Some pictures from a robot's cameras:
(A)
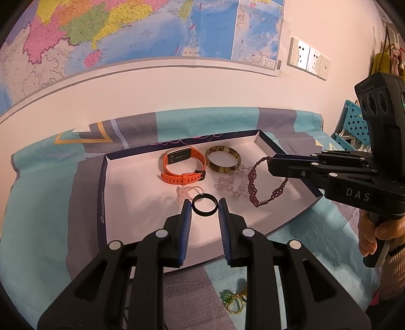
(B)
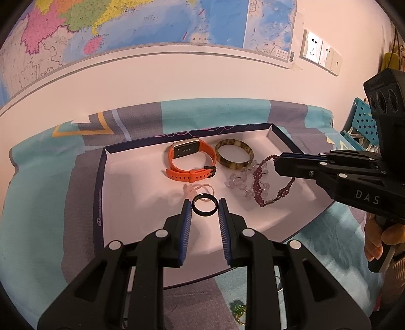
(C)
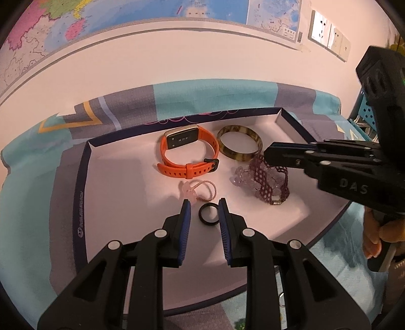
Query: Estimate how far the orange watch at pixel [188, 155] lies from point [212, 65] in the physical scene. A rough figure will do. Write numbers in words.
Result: seventeen centimetres
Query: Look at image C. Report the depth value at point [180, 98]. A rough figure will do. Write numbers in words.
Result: twenty-four centimetres
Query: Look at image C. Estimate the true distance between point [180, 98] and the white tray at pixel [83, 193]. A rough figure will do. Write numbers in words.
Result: twenty centimetres
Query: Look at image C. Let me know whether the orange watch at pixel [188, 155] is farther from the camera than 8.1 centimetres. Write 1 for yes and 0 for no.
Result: 1
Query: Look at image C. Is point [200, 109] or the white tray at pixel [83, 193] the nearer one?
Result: the white tray at pixel [83, 193]
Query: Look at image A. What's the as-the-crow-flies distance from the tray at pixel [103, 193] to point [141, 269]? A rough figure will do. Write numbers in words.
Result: sixteen centimetres
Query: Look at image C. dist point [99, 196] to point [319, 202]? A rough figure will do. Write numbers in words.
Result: twenty-six centimetres
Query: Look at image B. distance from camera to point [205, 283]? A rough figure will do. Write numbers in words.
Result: twelve centimetres
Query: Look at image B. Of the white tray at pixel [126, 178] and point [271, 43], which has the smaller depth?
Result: the white tray at pixel [126, 178]
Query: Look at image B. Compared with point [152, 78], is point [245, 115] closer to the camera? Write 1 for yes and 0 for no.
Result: 0
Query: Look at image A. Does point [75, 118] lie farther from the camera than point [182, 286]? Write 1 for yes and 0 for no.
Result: 1
